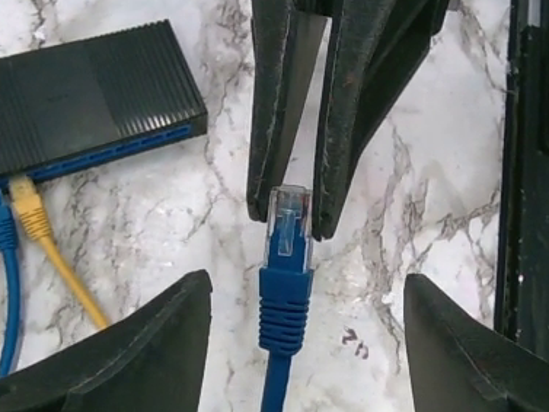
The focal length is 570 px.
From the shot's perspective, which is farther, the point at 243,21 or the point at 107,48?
the point at 243,21

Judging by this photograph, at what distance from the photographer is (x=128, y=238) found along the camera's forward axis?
1.081ft

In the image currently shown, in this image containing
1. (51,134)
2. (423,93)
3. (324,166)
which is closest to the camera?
(324,166)

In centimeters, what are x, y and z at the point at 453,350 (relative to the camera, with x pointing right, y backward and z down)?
(2.9, -9.1, 2.4)

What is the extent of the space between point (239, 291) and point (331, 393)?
0.256 feet

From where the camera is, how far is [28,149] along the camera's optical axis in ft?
1.01

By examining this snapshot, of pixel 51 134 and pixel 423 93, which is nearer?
pixel 51 134

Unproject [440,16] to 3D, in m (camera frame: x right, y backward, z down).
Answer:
(0.050, -0.169, -0.057)

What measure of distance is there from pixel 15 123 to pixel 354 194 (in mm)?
196

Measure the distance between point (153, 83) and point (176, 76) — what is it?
0.01 meters

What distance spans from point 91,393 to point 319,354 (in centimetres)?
26.1

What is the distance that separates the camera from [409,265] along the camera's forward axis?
13.89 inches

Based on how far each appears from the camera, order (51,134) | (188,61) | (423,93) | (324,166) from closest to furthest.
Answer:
1. (324,166)
2. (51,134)
3. (188,61)
4. (423,93)

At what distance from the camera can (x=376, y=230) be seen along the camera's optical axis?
0.36 meters

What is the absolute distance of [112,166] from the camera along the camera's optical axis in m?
0.34

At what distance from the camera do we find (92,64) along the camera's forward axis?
330mm

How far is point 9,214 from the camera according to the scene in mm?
307

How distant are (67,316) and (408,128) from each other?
9.45 inches

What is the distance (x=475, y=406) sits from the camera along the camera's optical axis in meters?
0.07

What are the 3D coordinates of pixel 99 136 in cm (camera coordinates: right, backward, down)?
(-9.3, -31.7, -3.7)

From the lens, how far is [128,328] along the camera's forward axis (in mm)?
107

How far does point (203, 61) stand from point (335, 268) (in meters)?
0.16

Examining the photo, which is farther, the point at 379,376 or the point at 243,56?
the point at 243,56
